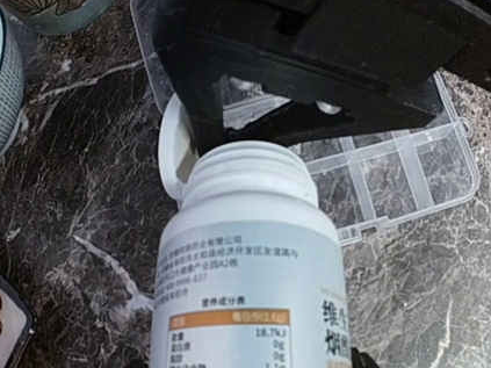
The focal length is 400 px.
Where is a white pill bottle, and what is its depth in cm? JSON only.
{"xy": [252, 355], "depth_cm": 6.8}
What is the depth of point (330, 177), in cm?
17.4
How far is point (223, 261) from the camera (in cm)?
8.1
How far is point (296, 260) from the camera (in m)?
0.082
